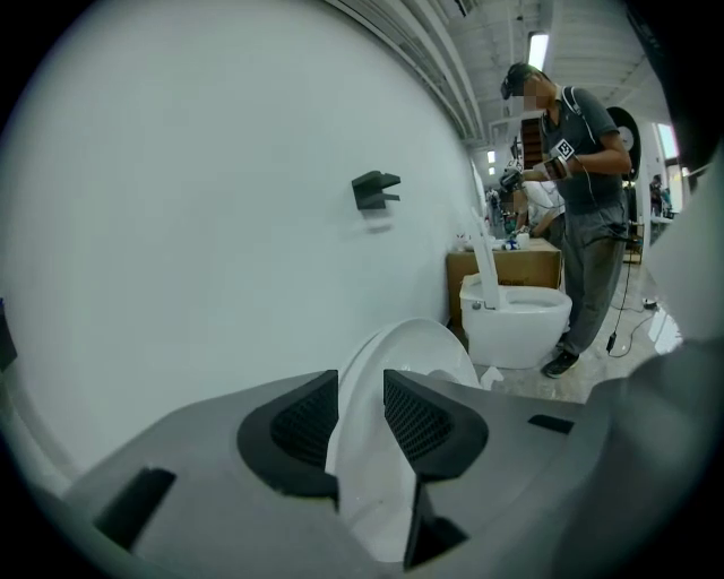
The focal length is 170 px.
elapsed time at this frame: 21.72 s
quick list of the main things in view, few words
gripper, white wall, black wall bracket, toilet, brown box, person, ceiling light

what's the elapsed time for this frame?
The elapsed time at this frame is 21.72 s.

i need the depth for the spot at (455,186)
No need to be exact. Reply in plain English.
Approximately 159 centimetres.

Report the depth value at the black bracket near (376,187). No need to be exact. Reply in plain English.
I'd estimate 54 centimetres.

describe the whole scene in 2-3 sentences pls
A fisheye view shows a gripper with dark ridged pads in front of a white oval object, next to a plain white wall with a black bracket-like piece on it. To the right, a person in a dark shirt and grey pants with gear on their head and hands stands by a white toilet and a brown box. The room behind has bright ceiling lights and more people in the background.

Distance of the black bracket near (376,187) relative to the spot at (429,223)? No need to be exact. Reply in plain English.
Around 57 centimetres.

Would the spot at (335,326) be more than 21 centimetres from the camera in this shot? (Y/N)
Y.

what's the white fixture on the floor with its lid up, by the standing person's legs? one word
Toilet

